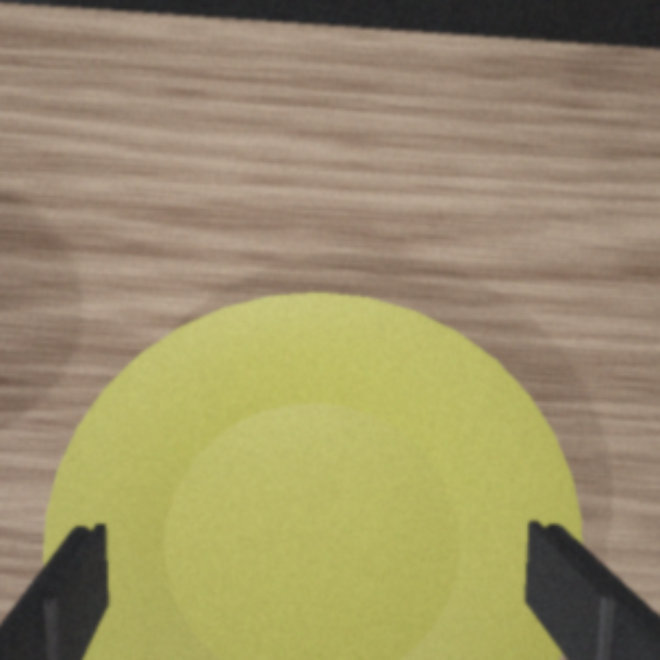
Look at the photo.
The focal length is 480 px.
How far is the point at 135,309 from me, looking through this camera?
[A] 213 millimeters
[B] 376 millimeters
A

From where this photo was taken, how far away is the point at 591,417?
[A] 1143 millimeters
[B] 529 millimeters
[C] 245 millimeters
C

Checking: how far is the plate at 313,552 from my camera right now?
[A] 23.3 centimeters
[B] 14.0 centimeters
A

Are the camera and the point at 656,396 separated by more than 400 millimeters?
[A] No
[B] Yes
A

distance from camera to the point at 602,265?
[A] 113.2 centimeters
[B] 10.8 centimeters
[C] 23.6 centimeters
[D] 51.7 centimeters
C

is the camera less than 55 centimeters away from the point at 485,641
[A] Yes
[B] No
A

